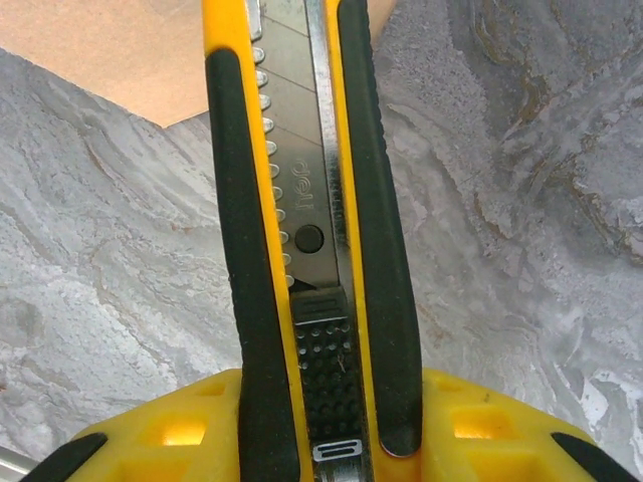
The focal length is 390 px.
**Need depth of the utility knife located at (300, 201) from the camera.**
~0.079 metres.

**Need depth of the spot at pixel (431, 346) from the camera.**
~0.265 metres.

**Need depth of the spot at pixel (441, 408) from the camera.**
~0.071 metres.

